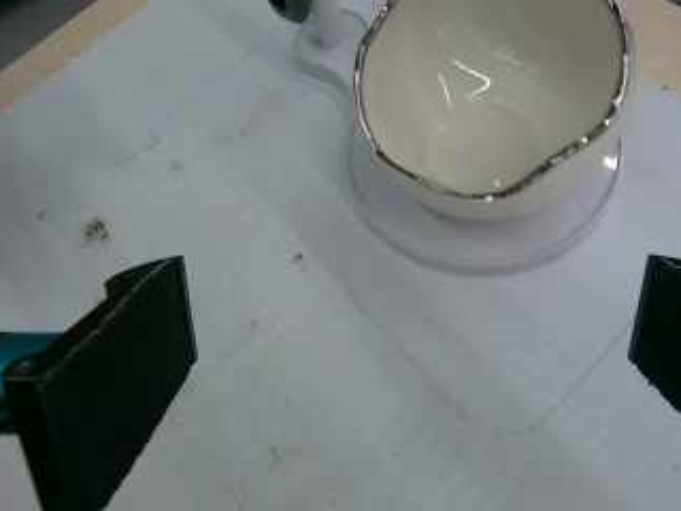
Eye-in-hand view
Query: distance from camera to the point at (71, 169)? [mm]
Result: Somewhere near 370mm.
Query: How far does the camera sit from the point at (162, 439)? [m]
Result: That's 0.267m.
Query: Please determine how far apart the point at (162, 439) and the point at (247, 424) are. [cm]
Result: Close to 5.1cm.
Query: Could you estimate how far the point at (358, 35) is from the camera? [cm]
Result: Roughly 34.5cm.
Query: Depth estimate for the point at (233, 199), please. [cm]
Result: Close to 32.4cm.
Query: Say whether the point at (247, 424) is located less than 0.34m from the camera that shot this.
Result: yes
